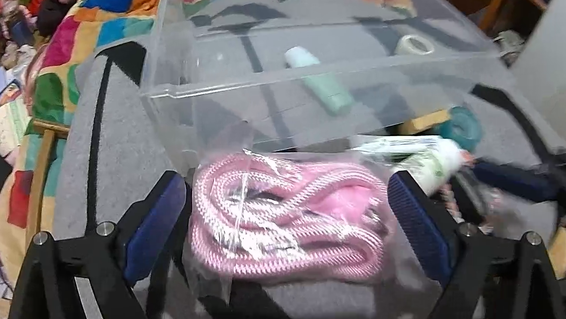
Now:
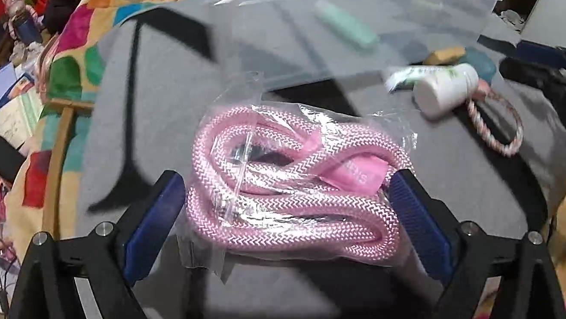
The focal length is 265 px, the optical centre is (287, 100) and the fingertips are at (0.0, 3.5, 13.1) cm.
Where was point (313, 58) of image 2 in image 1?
[278, 126]
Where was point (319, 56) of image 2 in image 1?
[285, 124]
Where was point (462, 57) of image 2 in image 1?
[445, 122]
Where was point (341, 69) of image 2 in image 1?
[306, 138]
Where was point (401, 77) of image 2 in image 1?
[370, 149]
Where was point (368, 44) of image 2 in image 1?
[341, 108]
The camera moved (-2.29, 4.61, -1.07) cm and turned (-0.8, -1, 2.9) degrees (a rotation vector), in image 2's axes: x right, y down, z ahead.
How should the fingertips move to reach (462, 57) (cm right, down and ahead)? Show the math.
Same point in image 1: (445, 122)
Lens distortion: too large to triangulate
Depth ≈ 19.6 cm
Right of the camera ≈ 15.6 cm
Down from the camera ≈ -3.9 cm
Offset = (right, down, depth) - fingertips = (15.6, -3.9, 19.6) - (0.0, 3.5, 13.1) = (15.6, -7.4, 6.5) cm
Between the fingers? no
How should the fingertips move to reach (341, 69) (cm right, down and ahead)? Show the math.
Same point in image 1: (306, 138)
Lens distortion: small
With the camera's turn undone = (306, 138) rotated by (0.8, 1, -2.9) degrees = (312, 133)
Shift in y = 133 - 69 = 64 px
Pixels from centre = 133 - 100 = 33 px
Depth = (focal length × move down - pixels from centre × move ahead) / shift = (265 × 4.61 - 33 × (-1.07)) / 64 = (1221.65 - (-35.31)) / 64 = 1256.96 / 64 = 19.6 cm
Right of the camera = (x - centre x) × depth / focal length = (341 - 287) × 19.6 / 265 = 4.0 cm
Down from the camera = (y - centre y) × depth / focal length = (69 - 100) × 19.6 / 265 = -2.3 cm
Offset = (right, down, depth) - fingertips = (4.0, -2.3, 19.6) - (0.0, 3.5, 13.1) = (4.0, -5.8, 6.5) cm
Between the fingers? no
